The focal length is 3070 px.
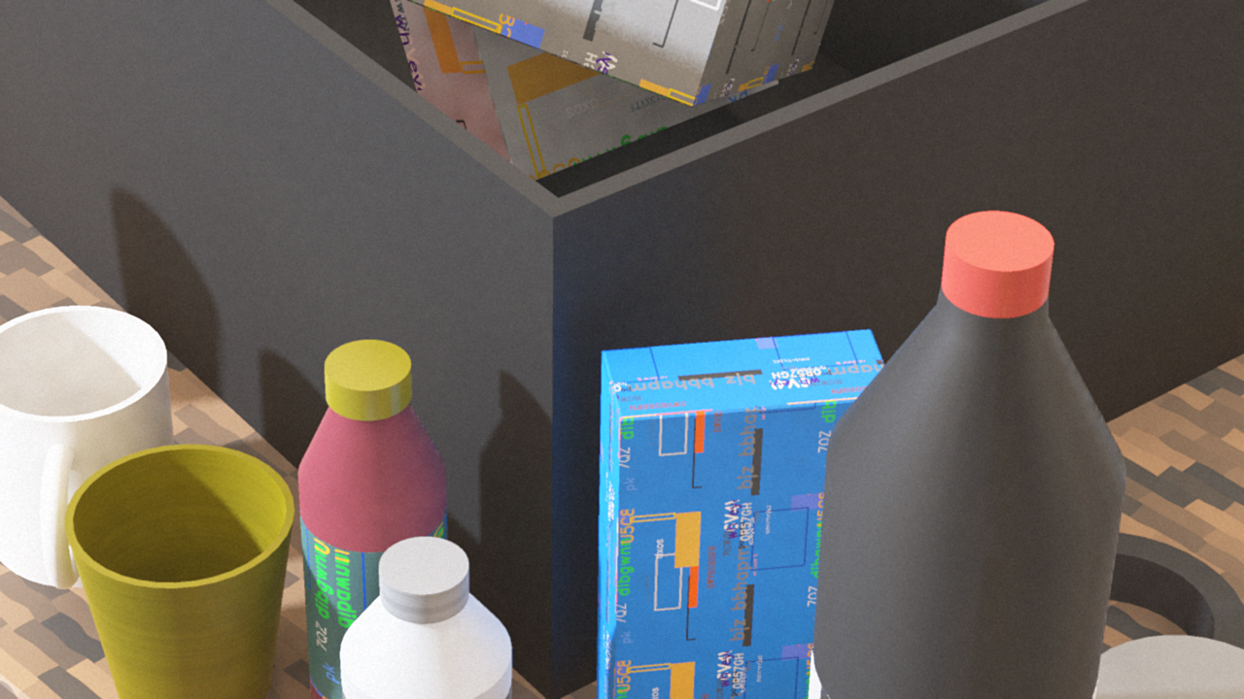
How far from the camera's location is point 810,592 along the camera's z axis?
1077 mm

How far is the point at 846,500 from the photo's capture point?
34.88 inches

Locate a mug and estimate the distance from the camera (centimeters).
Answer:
(70,449), 116.3 centimeters

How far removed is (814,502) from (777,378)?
0.047 metres

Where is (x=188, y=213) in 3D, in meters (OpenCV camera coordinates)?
(-0.179, -0.056, 1.264)

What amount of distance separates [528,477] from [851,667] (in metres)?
0.223

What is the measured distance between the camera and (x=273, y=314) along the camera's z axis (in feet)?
4.041

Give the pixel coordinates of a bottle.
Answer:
(971,498)

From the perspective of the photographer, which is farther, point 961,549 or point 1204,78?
point 1204,78

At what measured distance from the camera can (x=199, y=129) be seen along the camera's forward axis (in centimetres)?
122.6

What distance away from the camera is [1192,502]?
1260 mm

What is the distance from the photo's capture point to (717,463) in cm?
103.6

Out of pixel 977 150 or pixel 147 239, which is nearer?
pixel 977 150

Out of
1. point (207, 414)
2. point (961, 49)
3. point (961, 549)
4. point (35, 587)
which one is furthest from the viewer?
point (207, 414)

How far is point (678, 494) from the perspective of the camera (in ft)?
3.416

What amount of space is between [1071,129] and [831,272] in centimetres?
12.2

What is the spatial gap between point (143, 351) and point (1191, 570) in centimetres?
41.9

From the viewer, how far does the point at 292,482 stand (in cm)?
126.0

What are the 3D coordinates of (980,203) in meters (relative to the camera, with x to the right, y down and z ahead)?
(0.137, -0.056, 1.170)
